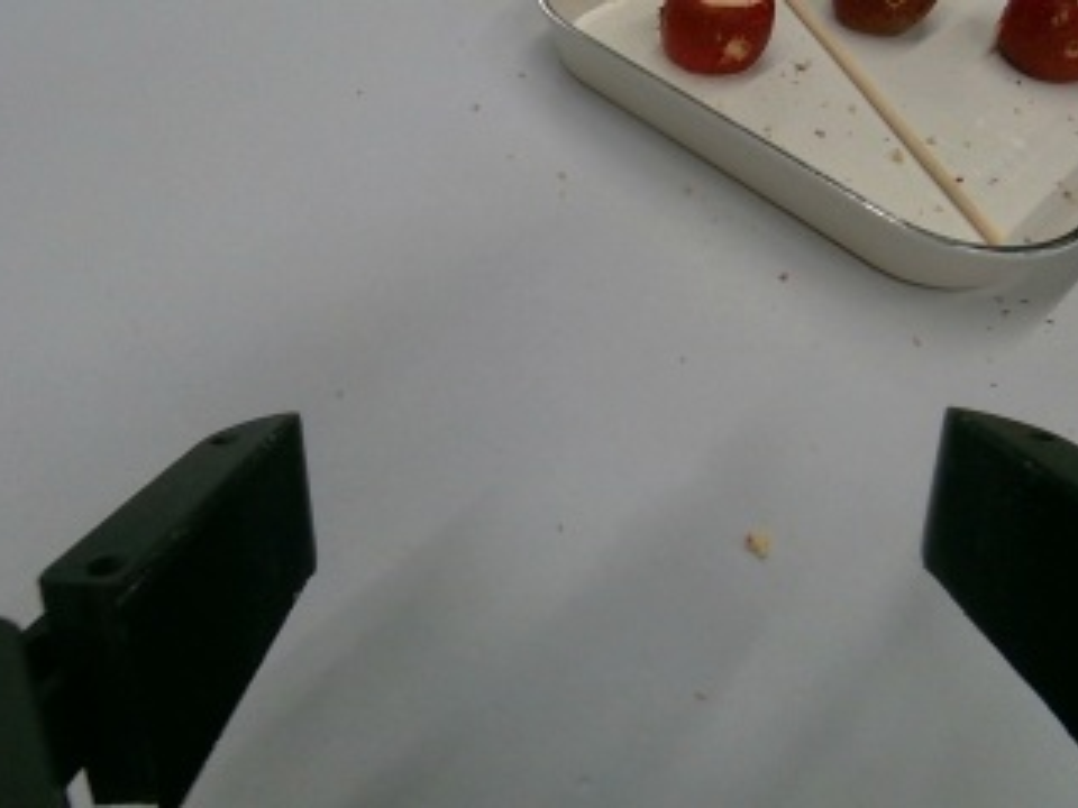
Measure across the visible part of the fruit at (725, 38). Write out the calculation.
Physical span ≈ 2.8 cm
Edge pixels: (661, 38), (769, 38)
Apparent span = 769 - 661 = 108 px
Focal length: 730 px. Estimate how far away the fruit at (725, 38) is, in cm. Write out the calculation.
Depth = focal length * physical span / apparent span = 730 * 2.8 / 108 = 18.9 cm
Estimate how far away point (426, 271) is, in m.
0.162
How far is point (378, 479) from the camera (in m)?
0.134
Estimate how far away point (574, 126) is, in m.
0.189
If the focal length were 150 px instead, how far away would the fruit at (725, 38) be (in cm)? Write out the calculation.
Depth = focal length * physical span / apparent span = 150 * 2.8 / 108 = 3.9 cm
